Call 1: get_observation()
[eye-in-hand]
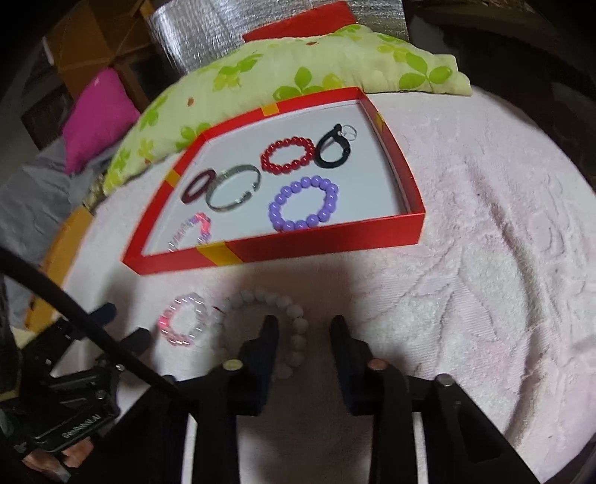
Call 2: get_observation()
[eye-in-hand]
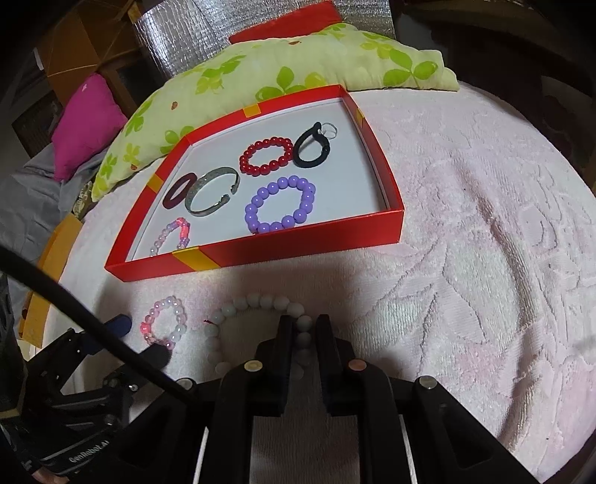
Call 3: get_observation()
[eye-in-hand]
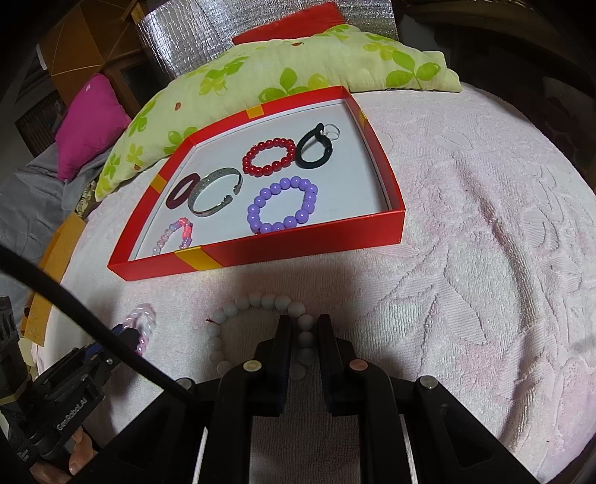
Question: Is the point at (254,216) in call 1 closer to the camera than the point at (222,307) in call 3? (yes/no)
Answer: No

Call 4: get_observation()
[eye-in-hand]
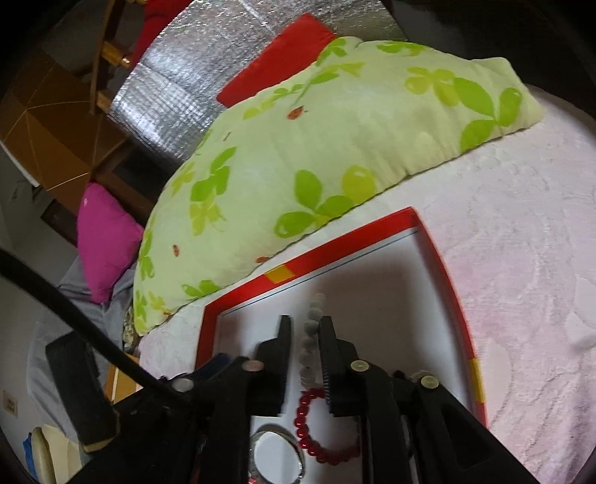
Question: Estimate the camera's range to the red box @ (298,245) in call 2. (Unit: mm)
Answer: 138

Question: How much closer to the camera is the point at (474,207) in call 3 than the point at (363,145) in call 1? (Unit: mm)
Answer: 69

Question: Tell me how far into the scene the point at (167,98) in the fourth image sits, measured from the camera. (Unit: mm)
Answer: 553

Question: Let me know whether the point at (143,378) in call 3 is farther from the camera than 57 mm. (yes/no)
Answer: Yes

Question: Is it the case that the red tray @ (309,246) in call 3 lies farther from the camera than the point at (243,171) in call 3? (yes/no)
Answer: No

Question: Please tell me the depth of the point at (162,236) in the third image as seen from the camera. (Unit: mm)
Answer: 198

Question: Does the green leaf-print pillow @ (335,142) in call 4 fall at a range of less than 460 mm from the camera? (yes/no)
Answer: Yes

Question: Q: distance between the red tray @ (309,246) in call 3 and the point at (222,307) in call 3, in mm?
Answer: 71

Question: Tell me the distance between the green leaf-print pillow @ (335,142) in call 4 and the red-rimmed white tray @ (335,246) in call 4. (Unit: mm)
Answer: 98

